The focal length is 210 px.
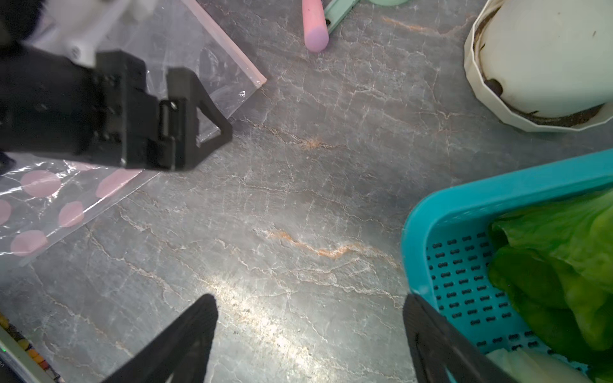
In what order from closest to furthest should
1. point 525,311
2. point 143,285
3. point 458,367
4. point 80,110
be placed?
1. point 458,367
2. point 80,110
3. point 525,311
4. point 143,285

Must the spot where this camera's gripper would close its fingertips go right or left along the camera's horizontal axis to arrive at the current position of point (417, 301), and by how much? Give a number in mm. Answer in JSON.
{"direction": "right", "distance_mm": 44}

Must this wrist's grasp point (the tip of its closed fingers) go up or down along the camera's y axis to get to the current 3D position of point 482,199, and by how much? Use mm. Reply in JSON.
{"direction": "up", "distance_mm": 44}

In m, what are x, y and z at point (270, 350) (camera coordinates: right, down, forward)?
(-0.038, 0.154, 0.216)

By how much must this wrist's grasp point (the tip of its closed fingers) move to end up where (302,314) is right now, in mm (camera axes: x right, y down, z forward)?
(-6, 71, 123)

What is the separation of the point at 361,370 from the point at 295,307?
83 mm

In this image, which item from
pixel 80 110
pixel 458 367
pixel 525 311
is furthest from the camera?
pixel 525 311

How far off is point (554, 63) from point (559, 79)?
1.3 centimetres

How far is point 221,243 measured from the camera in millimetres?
232

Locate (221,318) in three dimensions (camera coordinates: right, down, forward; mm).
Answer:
(-90, 128, 223)

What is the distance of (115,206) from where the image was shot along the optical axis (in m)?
0.245

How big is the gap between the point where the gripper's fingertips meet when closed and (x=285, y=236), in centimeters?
13.7

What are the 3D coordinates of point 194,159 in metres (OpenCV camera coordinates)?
(-0.079, -0.017, 0.150)

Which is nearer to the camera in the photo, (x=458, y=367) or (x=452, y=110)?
(x=458, y=367)

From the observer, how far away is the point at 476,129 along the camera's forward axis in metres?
0.233

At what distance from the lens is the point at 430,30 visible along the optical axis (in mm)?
251

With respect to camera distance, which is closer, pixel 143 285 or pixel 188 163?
pixel 188 163

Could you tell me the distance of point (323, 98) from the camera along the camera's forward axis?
24.7 centimetres

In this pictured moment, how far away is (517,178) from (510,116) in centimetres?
14.6

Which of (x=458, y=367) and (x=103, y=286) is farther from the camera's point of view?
(x=103, y=286)

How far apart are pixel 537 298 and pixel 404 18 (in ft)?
0.960

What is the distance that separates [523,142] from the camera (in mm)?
228

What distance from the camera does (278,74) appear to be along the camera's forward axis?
0.835 feet

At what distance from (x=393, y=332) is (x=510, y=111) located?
0.780 ft

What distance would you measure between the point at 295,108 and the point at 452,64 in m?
0.185

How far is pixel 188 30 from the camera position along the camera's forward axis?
26.9 cm

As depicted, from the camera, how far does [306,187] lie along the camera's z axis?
0.235m
